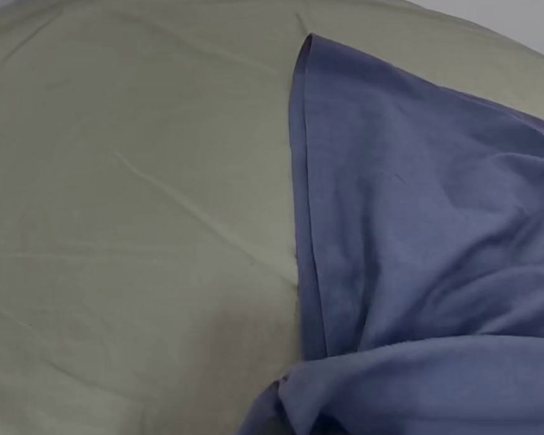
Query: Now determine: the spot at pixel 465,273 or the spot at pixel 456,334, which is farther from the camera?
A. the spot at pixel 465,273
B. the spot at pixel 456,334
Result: A. the spot at pixel 465,273
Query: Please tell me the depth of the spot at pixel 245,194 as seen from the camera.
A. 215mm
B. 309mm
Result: A. 215mm
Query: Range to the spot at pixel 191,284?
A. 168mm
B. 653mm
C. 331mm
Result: A. 168mm
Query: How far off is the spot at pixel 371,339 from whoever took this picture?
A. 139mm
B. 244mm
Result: A. 139mm
